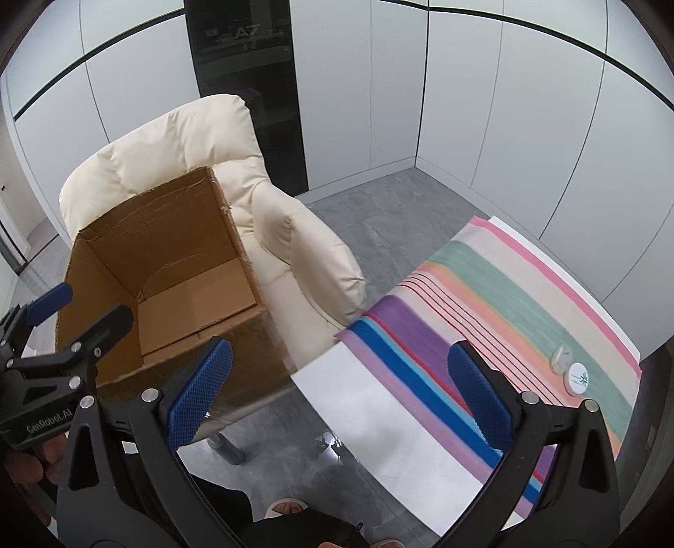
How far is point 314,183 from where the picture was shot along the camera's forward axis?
4.302 ft

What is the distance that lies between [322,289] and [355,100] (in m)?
1.065

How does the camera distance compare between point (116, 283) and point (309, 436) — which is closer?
point (116, 283)

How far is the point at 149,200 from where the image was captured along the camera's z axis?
1.133 feet

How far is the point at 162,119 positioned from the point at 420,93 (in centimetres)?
133.6

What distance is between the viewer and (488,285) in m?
0.423

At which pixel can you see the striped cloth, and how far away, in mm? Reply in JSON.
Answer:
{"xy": [497, 295], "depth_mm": 408}

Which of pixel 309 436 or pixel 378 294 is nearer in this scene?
pixel 309 436

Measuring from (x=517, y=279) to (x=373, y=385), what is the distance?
0.348 metres

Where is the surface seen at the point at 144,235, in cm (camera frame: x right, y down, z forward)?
(-35.8, -5.5, 38.0)

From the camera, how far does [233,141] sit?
50.7 cm

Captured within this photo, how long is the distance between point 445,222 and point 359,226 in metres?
0.453

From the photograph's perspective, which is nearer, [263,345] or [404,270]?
[263,345]

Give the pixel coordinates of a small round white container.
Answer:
(578,377)

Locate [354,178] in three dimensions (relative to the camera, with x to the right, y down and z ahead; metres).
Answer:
(0.085, -0.494, 1.425)

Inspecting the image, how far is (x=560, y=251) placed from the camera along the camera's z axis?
0.909 metres

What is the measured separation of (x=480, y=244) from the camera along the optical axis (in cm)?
48.8

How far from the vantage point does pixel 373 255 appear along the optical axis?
1.131 meters

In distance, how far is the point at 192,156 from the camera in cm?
49.9
